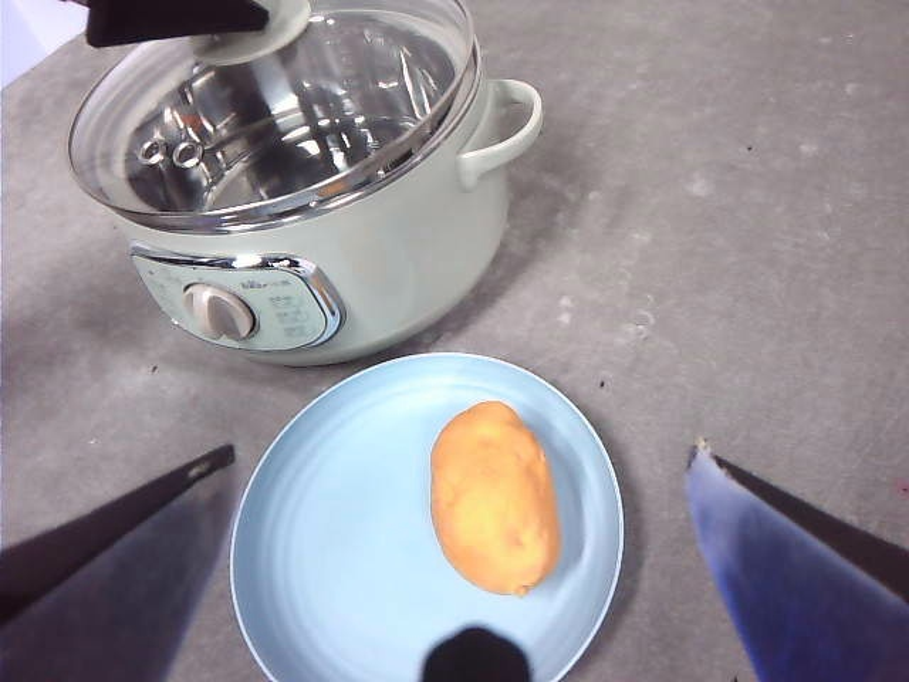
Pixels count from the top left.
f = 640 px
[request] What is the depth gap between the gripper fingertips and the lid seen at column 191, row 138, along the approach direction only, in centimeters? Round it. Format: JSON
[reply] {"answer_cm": 34}
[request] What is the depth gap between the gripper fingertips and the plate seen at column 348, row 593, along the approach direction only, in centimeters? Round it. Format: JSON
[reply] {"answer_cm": 14}
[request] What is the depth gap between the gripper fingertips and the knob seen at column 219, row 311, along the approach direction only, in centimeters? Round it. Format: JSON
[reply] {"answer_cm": 21}
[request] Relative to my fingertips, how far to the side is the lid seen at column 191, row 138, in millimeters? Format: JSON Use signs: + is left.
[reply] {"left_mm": 187}
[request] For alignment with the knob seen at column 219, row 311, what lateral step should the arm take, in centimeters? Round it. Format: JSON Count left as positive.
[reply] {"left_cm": 13}
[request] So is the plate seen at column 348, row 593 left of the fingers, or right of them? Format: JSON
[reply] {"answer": "left"}
